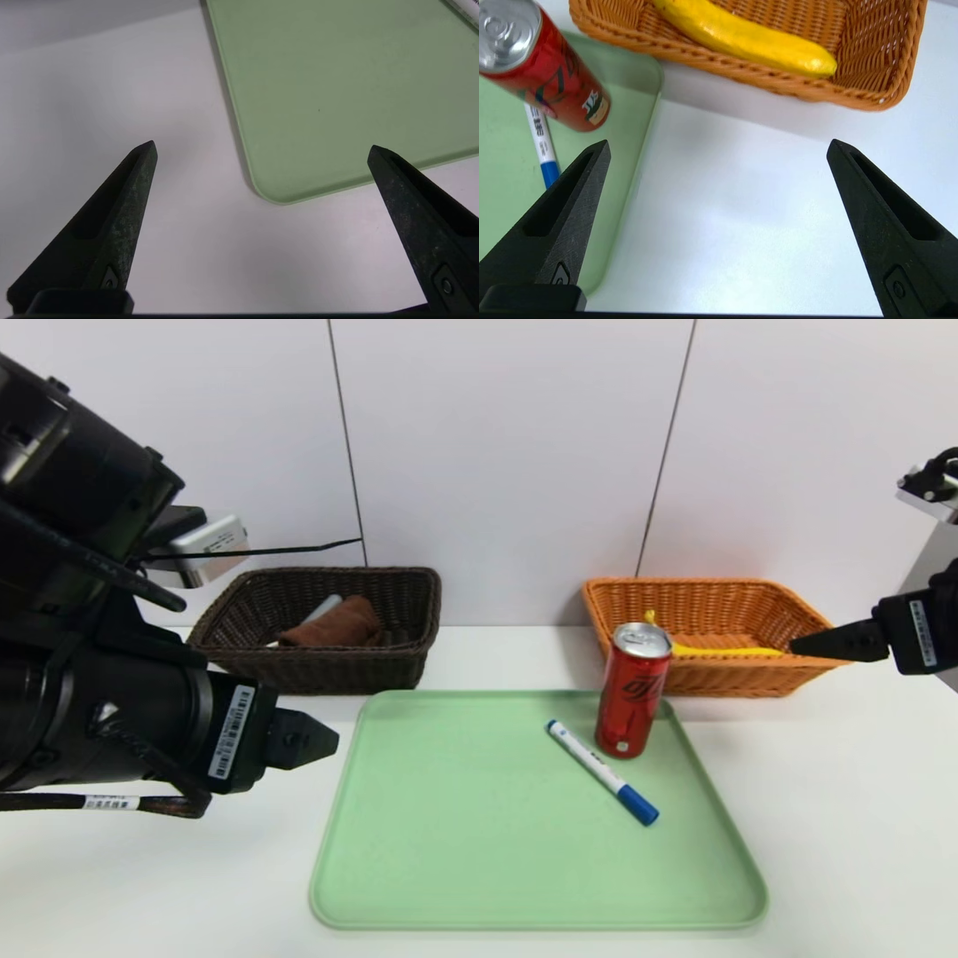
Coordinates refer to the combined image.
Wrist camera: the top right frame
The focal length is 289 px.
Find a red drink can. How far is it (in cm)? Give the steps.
Pixel: (557, 80)
Edges: (513, 94), (554, 25)
Size in pixels = √((554 − 513)² + (94 − 25)²) = 80 px
Actual size ≈ 5.3 cm
Distance from the camera = focal length × actual size ÷ size in pixels = 289 × 5.3 ÷ 80 = 19.1 cm
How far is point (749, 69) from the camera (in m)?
0.233
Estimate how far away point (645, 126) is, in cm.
31.2
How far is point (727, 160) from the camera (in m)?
0.311
